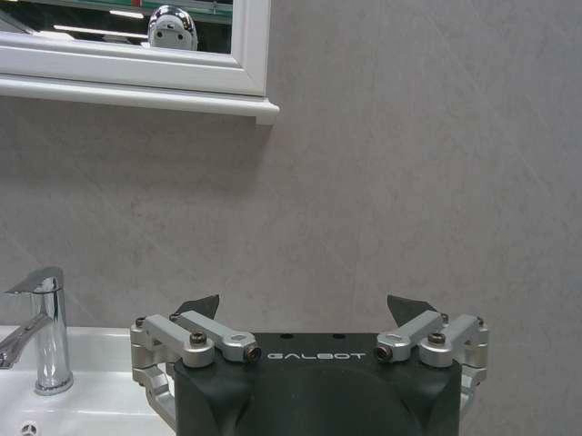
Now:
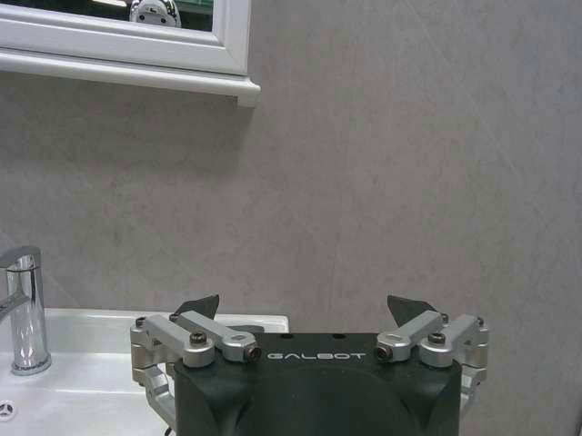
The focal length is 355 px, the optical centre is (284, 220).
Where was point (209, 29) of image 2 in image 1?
[228, 50]
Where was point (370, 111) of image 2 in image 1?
[390, 126]
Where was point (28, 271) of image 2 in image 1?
[51, 292]
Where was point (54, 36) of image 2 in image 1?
[76, 64]
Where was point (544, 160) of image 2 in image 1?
[572, 172]
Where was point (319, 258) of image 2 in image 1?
[339, 276]
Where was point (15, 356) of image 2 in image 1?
[39, 375]
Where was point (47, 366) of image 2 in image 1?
[69, 386]
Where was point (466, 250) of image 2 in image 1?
[491, 266]
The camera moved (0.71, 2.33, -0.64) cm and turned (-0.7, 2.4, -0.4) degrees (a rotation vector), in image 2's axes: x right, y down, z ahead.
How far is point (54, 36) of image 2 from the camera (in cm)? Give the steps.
Same point in image 1: (76, 64)
Lens distortion: small
Corrected for the turn = (76, 64) rotated by (0.7, -2.4, 0.4) degrees = (55, 53)
Parallax in y = 53 − 36 = 17 px
Pixels from centre = 53 − 220 = -167 px
Depth = (focal length × move down − pixels from centre × move ahead) / parallax = (355 × 2.33 − (-167) × (-0.64)) / 17 = (827.15 − 106.88) / 17 = 720.27 / 17 = 42.4 cm
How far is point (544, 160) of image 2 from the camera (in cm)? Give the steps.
Same point in image 1: (572, 172)
Lens distortion: too large to triangulate
Depth ≈ 67.8 cm
